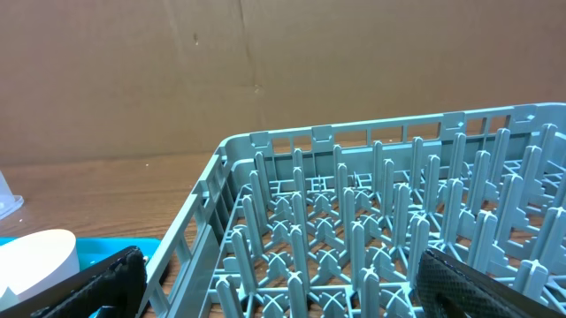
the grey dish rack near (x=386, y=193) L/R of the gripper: Right
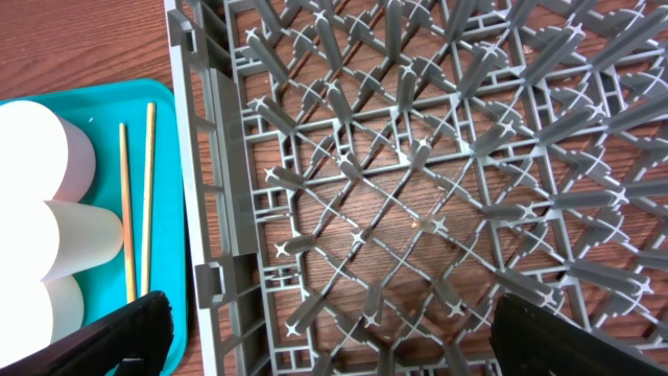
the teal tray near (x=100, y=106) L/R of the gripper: Left
